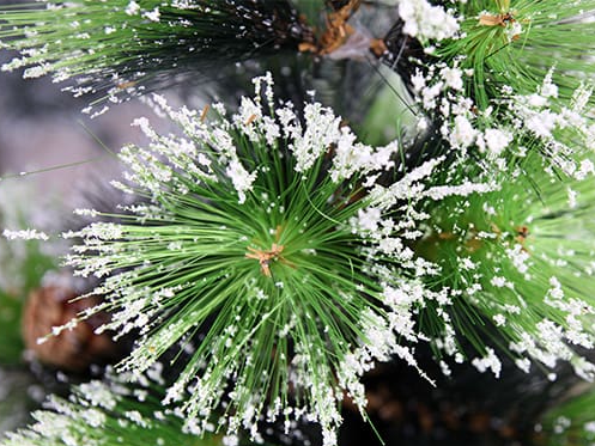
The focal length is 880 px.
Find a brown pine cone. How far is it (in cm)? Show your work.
Location: (68, 340)
Opposite edges: (28, 300), (108, 361)
Apparent size = √((108 - 28)² + (361 - 300)²) = 101 px
True size ≈ 5.0 cm
Distance = focal length · true size / apparent size = 880 · 5.0 / 101 = 43.6 cm
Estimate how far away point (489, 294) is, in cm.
35.1
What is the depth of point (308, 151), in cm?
32.7
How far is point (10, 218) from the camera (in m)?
0.49
